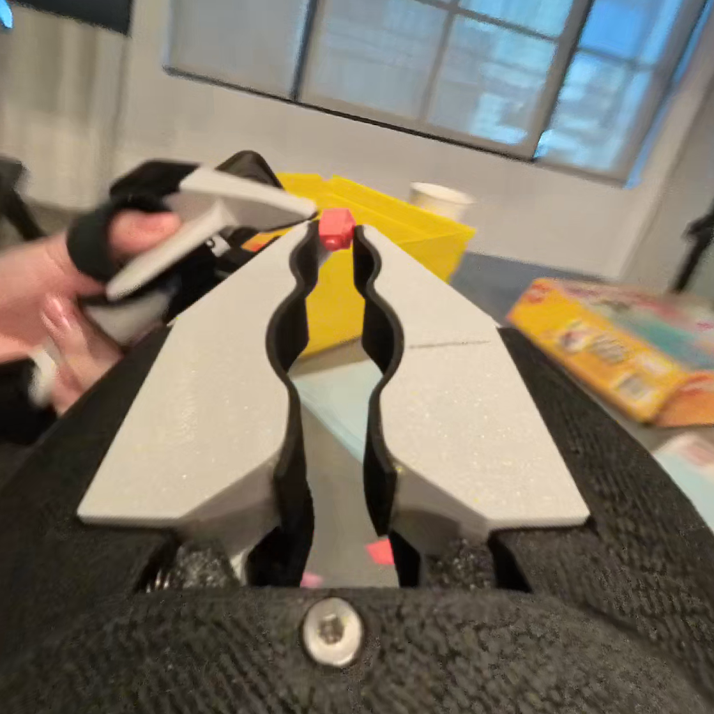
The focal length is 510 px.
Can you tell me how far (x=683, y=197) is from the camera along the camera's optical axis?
317.6 centimetres

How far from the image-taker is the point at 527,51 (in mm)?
2812

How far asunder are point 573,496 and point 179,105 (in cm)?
299.7

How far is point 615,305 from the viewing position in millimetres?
571

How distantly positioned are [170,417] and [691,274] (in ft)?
3.548

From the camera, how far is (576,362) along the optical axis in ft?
1.742

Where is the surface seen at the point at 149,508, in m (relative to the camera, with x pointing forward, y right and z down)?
(0.069, -0.026, 0.018)

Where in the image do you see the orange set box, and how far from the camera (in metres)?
(667, 352), 0.478 metres

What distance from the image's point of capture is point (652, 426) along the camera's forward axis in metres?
0.485

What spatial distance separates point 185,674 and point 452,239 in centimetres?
51.3

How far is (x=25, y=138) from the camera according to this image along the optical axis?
2.313 m

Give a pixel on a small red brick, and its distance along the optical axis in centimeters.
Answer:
(335, 229), 13.7 centimeters

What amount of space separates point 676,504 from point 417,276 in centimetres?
6.0

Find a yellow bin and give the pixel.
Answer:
(394, 226)

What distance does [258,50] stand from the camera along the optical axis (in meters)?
2.527

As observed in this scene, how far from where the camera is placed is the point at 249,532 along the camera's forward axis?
0.248 ft

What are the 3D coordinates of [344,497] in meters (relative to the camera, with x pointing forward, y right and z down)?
(0.315, -0.008, 0.077)
